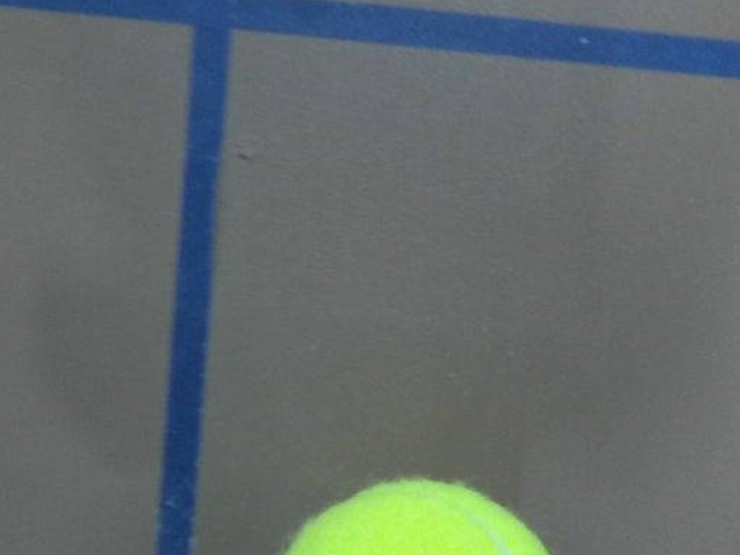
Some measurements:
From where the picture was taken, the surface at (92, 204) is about 19.1cm away.
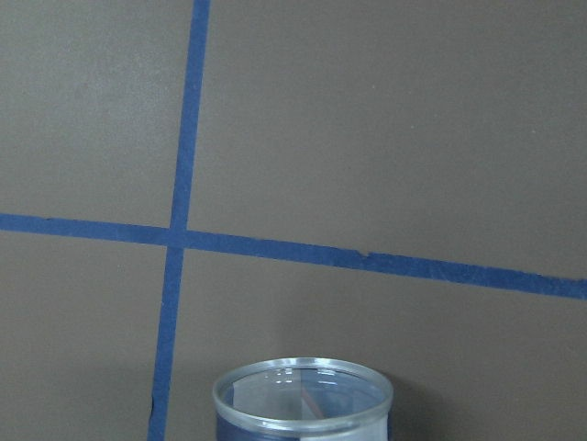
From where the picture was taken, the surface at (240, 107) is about 23.2cm away.
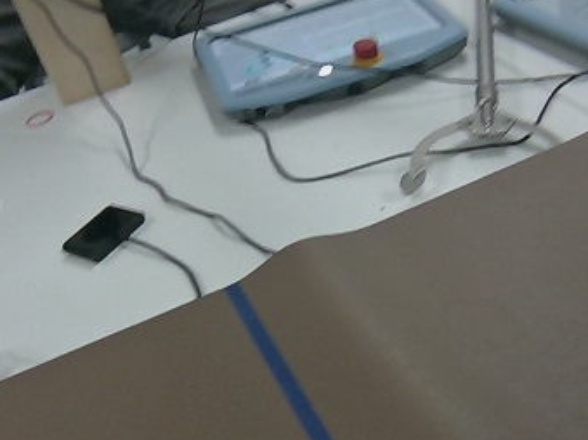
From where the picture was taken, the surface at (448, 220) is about 52.7cm away.
